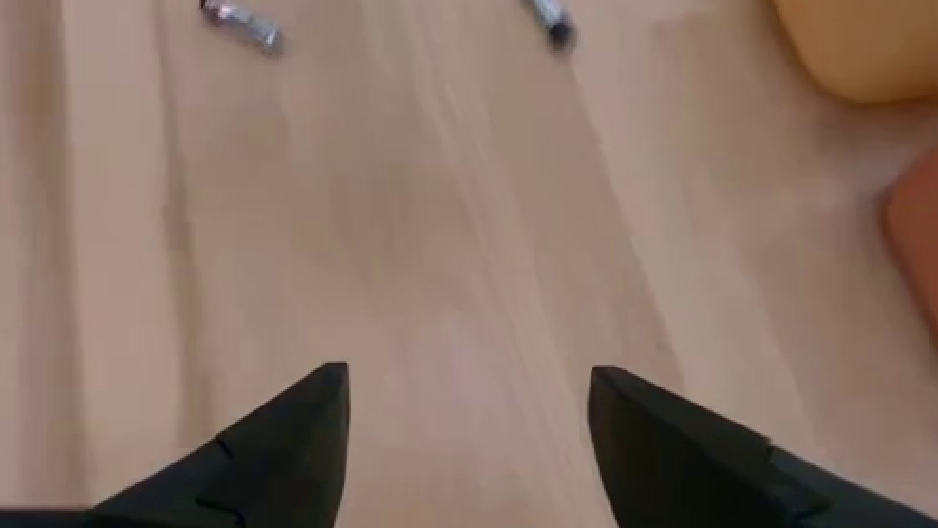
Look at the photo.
Relative to the gripper's current aim, how far over and up or down is the smooth yellow bin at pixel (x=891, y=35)? Roughly is fine.
Answer: right 18 cm / up 6 cm
From the tips of the fingers, how far forward along the approach axis is the smooth yellow bin? Roughly is fine.
Answer: approximately 17 cm
